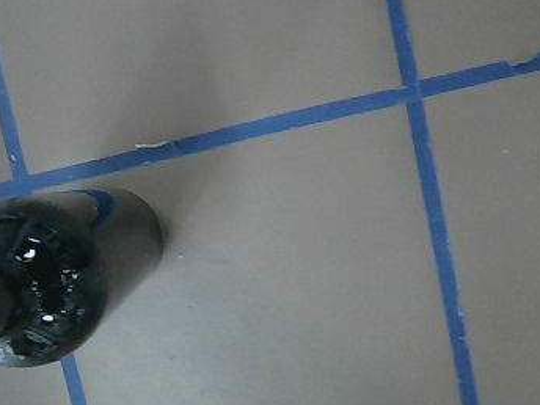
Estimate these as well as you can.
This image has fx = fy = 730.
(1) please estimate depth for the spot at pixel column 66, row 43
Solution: The distance between the camera and the spot at pixel column 66, row 43 comes out to 17.1 in.
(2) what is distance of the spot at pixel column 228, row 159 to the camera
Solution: In camera coordinates, the spot at pixel column 228, row 159 has a depth of 17.2 in.
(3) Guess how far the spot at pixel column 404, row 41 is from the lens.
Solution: The range from the camera to the spot at pixel column 404, row 41 is 16.9 in.
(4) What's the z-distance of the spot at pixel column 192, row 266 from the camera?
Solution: The z-distance from the camera to the spot at pixel column 192, row 266 is 17.5 in.
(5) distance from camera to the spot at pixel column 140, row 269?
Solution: Along the camera's viewing axis, the spot at pixel column 140, row 269 is 15.2 in out.
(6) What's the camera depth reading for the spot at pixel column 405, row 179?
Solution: Looking through the camera, the spot at pixel column 405, row 179 is about 17.1 in away.
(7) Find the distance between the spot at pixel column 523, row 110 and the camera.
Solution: The z-distance from the camera to the spot at pixel column 523, row 110 is 16.9 in.
